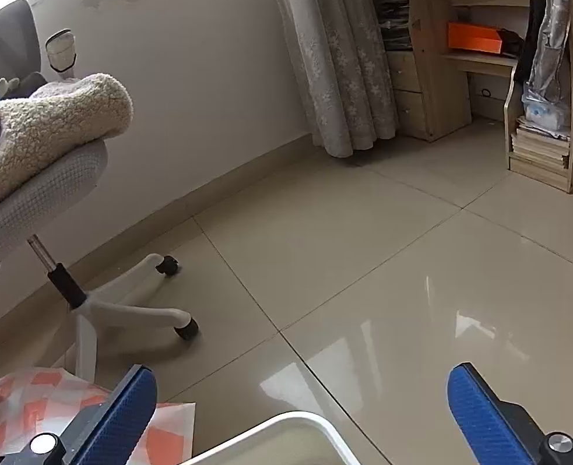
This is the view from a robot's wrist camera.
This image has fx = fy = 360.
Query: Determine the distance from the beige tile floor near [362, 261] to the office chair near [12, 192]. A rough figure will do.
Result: Just about 77 centimetres.
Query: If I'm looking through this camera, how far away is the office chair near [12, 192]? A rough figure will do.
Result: The depth is 47 centimetres.
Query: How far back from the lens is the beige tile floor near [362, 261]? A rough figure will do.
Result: The depth is 87 centimetres.
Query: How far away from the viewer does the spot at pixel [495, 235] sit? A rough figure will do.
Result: 79 centimetres.
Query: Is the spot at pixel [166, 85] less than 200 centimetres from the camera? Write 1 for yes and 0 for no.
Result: 1
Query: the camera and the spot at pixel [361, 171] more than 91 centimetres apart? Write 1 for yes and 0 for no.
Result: 1
